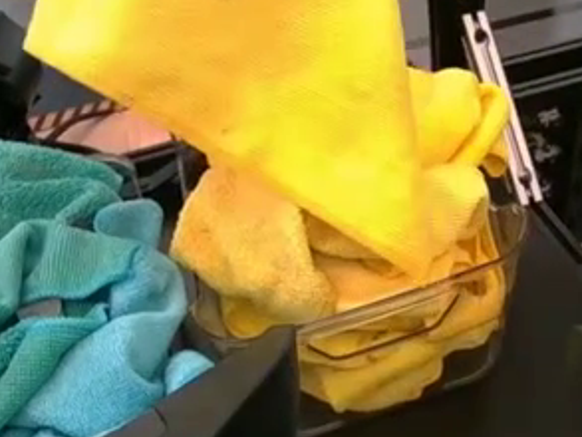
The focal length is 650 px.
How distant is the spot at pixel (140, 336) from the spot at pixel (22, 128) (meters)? 0.253
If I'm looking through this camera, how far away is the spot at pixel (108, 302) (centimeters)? 31.3
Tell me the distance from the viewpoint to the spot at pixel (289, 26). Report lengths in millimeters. 287
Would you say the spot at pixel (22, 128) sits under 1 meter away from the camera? yes
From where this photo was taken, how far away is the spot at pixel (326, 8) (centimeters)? 28.7
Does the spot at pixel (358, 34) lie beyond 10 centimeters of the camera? yes
